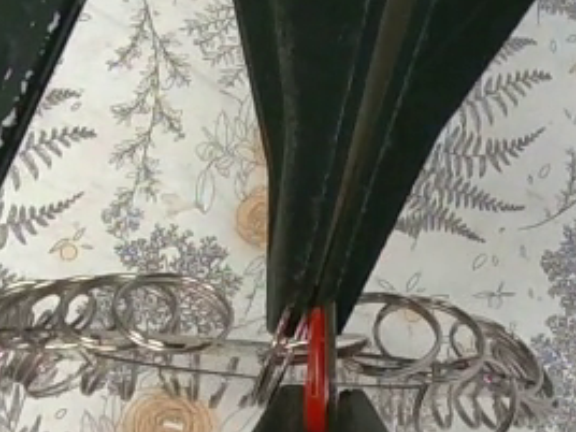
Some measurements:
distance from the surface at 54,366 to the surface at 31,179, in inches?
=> That's roughly 3.3 inches.
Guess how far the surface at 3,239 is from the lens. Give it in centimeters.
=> Around 37.9 centimeters.
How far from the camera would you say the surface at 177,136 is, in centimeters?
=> About 40.1 centimeters.
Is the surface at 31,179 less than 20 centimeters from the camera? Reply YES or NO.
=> NO
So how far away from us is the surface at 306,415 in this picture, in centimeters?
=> About 12.5 centimeters.
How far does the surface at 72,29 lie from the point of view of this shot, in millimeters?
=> Maybe 405 millimeters.
